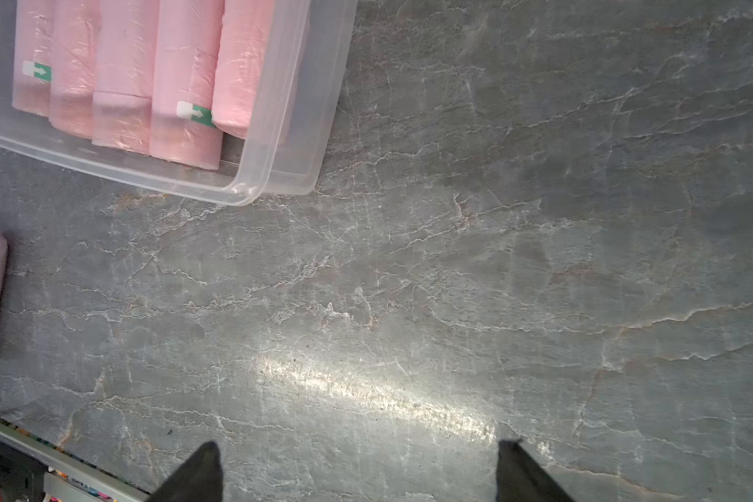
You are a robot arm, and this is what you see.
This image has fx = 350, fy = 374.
For the fingers to line up with the roll near x=187, y=141, the hand should shift 11.1 centimetres left.
Looking down the gripper's axis, the fingertips are behind the roll near x=187, y=141 by 17.7 centimetres.
